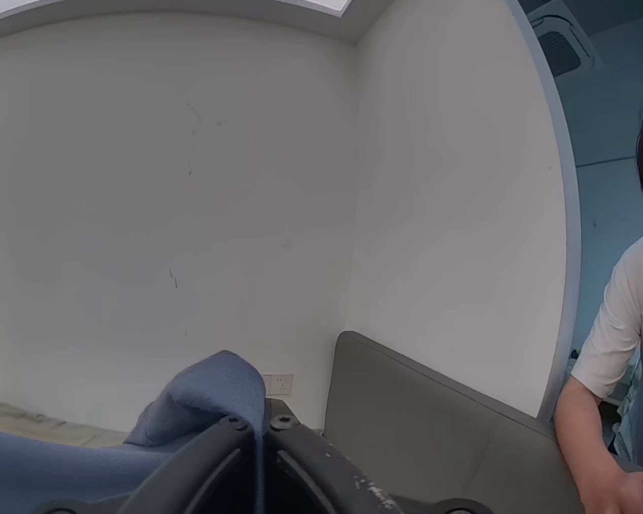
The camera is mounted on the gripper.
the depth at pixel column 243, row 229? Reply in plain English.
Somewhere near 101.3 cm.
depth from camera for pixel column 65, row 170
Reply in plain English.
That's 75.1 cm.
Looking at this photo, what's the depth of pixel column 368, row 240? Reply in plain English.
Around 107.6 cm.
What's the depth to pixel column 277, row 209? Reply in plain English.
Depth: 106.2 cm.
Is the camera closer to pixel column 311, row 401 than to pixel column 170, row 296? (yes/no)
No
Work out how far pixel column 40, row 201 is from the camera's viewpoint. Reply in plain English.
I'd say 70.8 cm.
